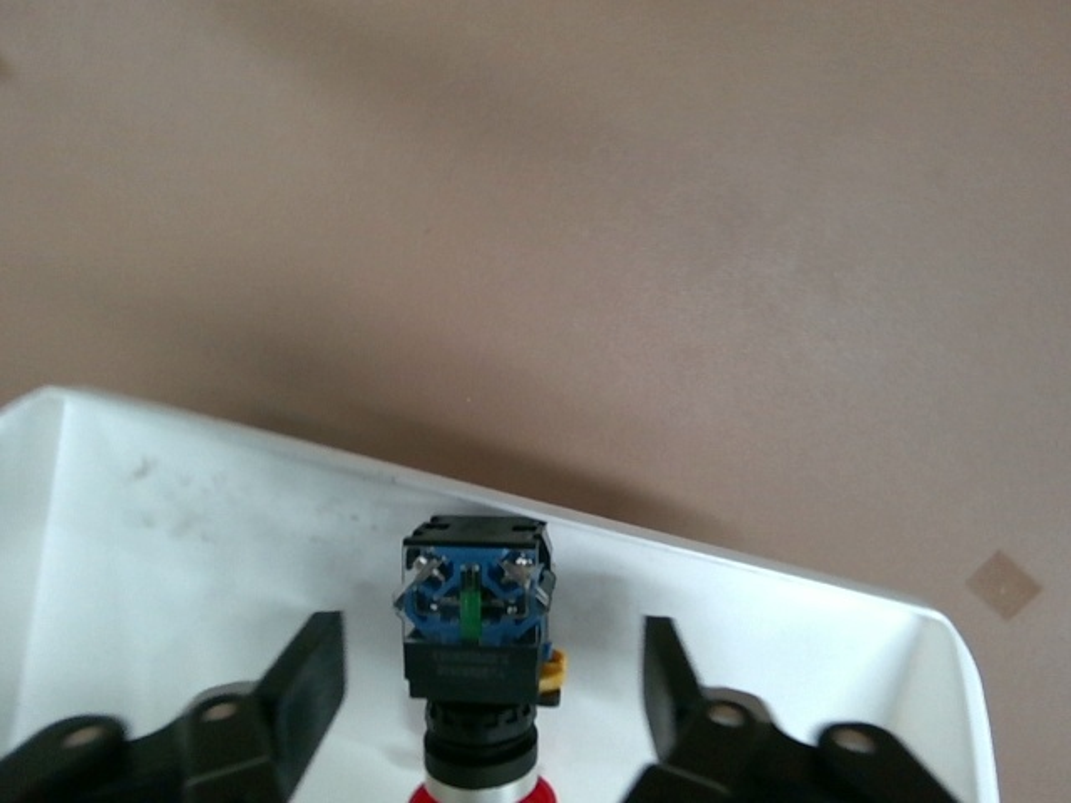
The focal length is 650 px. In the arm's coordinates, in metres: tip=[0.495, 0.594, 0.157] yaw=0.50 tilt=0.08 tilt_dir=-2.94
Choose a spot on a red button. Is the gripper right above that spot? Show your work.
Red button: pixel (477, 636)
Spot straight below the gripper: (497, 639)
Error right in the image ≈ -0.004 m
Error up in the image ≈ 0.002 m
Image right, in the arm's axes = (cos(yaw), sin(yaw)) = (cos(0.50), sin(0.50)) = (0.878, 0.479)
Image up, in the arm's axes = (-sin(yaw), cos(yaw)) = (-0.479, 0.878)
Move = error right · image right + error up · image up = -0.004 · (0.878, 0.479) + 0.002 · (-0.479, 0.878) = (-0.004, 0.000) m
New position = tip + move = (0.495, 0.594) + (-0.004, 0.000) = (0.491, 0.594) m
Distance to move = √((-0.004)² + 0.000²) = 0.004 m
Lined up (within 0.02 m)? 0.004 < 0.02, so yes
